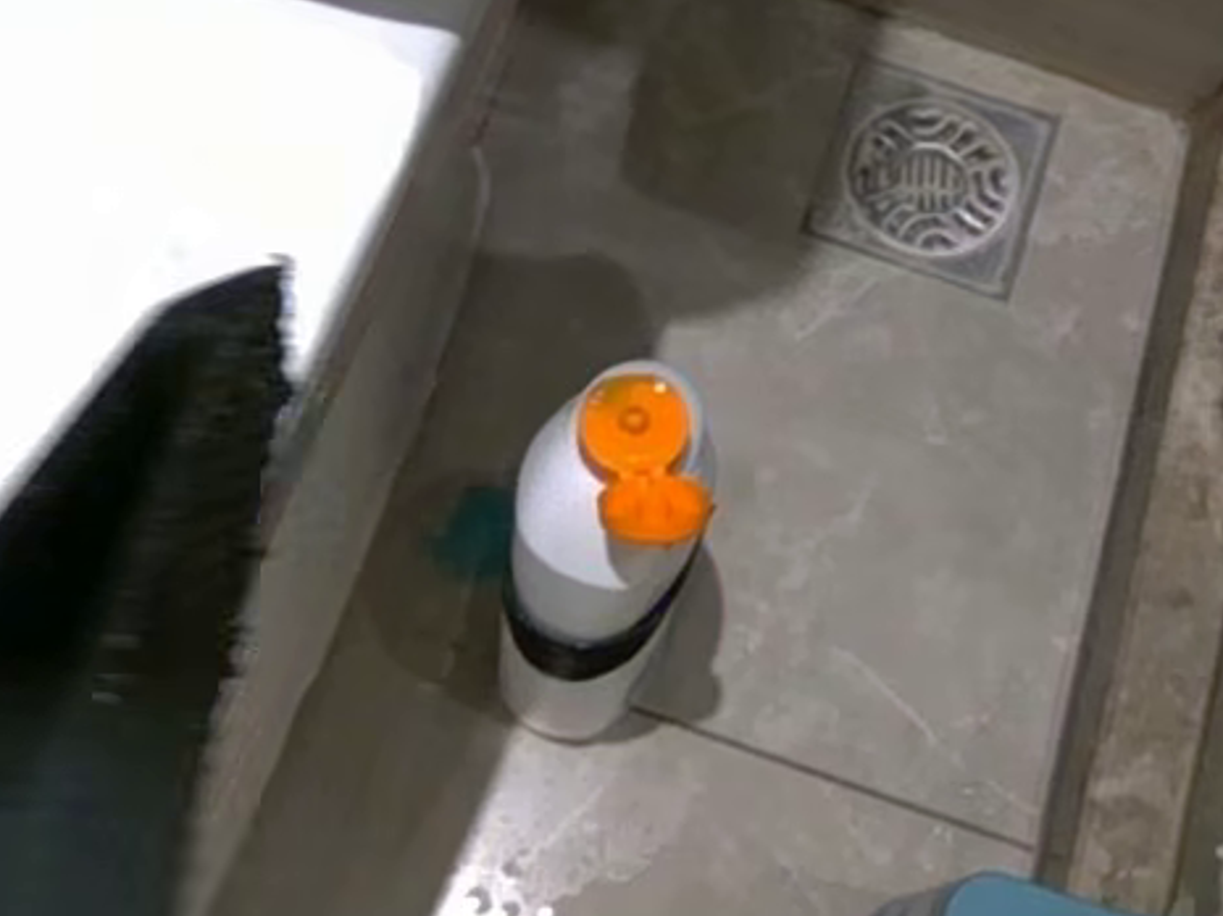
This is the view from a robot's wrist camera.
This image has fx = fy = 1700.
Should the operator aim the camera further left or right to frame the floor drain in the middle?
right
If the photo were rotated 180 degrees, which side of the raised stone threshold would the floor drain be on, left or right?
right
Suppose the raised stone threshold is centered in the frame; which way should the camera turn to center the open orange cap at (x=637, y=425) instead, left or right?
left
If a scanner read this picture from top to bottom, which of the open orange cap at (x=637, y=425) or the raised stone threshold would get scanned last?
the raised stone threshold
